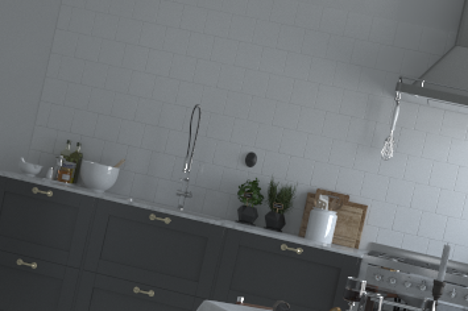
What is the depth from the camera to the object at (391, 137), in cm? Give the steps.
Opposite edges: (397, 98), (386, 160)
Physical size across the line of sight ≈ 40.2 cm
Size in the image = √((397 - 386)² + (160 - 98)²) = 63 px
Focal length ≈ 1170 px
Depth = focal length · physical size / size in the image = 1170 · 40.2 / 63 = 746.6 cm
